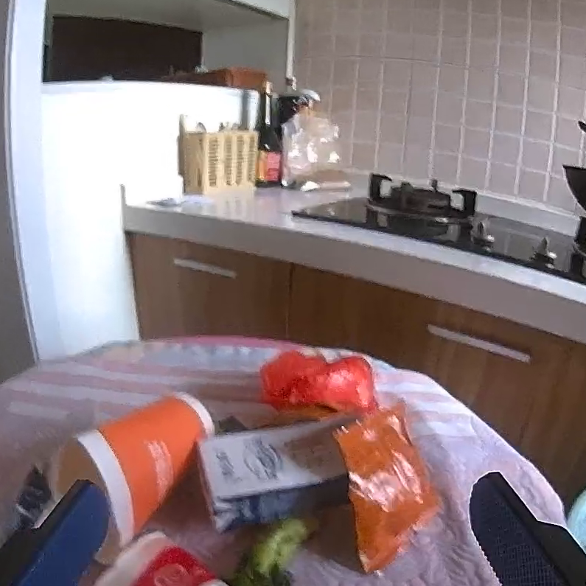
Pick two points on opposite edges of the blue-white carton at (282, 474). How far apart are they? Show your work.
Real size ≈ 6.4 cm
Edges: (274, 426), (290, 516)
Apparent size = sqrt((290 - 274)^2 + (516 - 426)^2) = 91 px
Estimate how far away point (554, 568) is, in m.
0.07
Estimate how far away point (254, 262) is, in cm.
71.8
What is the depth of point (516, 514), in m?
0.09
